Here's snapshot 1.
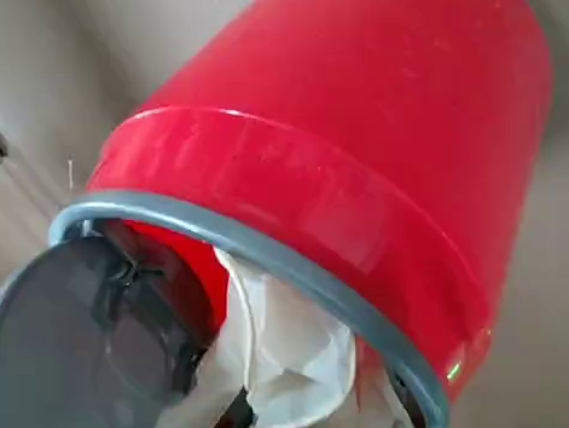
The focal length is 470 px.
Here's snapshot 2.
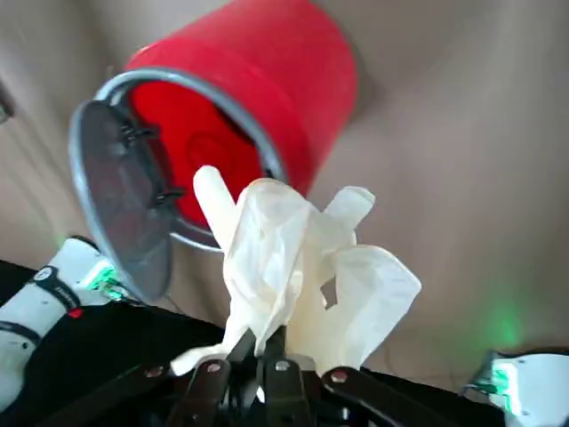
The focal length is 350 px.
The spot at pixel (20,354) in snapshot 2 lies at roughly 69.6 cm from the camera.
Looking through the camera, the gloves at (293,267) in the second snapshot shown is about 14.6 cm away.
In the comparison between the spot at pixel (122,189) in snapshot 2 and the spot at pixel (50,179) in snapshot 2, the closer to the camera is the spot at pixel (122,189) in snapshot 2.
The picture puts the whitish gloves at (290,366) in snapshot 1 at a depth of 13.3 cm.
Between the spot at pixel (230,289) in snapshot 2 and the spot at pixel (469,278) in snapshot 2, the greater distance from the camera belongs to the spot at pixel (469,278) in snapshot 2.
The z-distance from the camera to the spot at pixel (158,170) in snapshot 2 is 29.1 cm.
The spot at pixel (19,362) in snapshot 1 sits 13.8 cm from the camera.
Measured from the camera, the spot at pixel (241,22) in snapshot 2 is 26.0 cm away.
